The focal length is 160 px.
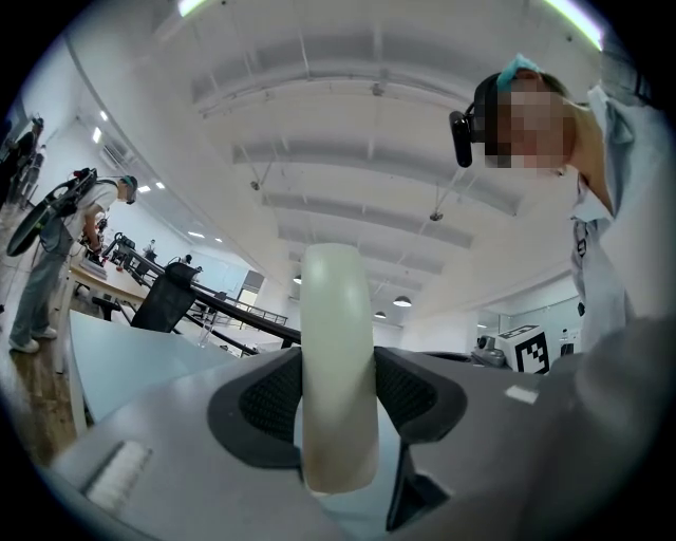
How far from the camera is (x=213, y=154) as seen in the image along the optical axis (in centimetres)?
233.0

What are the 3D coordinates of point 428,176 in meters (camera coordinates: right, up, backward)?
(1.503, 1.503, -2.187)

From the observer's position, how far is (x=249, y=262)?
4718 mm

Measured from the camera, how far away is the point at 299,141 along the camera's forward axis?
227.7cm

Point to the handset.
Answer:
(338, 350)

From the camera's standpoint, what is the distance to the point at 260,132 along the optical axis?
7.111 ft

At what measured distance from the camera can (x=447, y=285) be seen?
13.899 feet

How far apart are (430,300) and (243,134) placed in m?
6.82

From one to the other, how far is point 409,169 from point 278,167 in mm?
2593

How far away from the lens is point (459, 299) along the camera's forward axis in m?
3.53

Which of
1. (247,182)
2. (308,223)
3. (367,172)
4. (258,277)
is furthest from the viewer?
(258,277)

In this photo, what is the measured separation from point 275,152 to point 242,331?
5.30 meters

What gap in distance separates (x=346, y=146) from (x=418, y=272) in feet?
13.94

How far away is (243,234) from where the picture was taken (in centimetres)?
391.0

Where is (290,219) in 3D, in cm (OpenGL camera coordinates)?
(-136.9, 150.1, -461.5)

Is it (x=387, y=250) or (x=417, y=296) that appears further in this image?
(x=417, y=296)

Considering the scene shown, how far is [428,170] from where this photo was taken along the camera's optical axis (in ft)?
7.03

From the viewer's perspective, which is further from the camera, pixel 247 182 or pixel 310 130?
pixel 247 182
